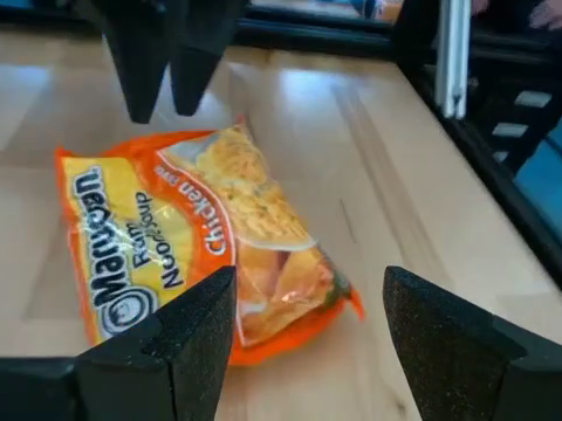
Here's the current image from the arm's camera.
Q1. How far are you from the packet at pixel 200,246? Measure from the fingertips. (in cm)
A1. 7.5cm

